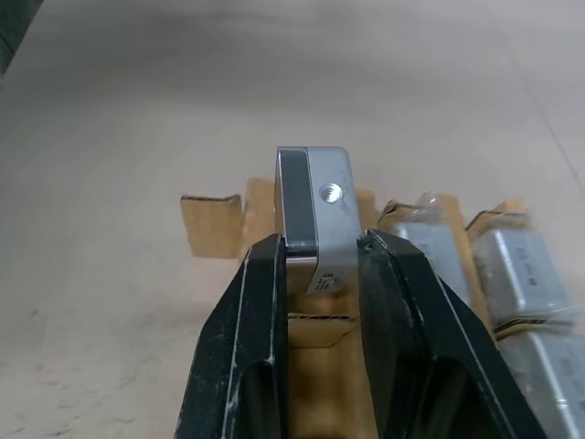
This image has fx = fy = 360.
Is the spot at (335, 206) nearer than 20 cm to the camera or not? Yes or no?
Yes
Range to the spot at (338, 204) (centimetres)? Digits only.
10.2
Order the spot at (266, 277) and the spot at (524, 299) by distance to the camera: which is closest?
spot at (266, 277)
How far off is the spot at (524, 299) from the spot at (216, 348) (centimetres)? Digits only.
13.8
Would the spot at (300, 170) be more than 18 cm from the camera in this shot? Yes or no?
No
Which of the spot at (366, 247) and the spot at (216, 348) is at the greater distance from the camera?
spot at (366, 247)
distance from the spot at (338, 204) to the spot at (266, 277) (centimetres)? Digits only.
3.8
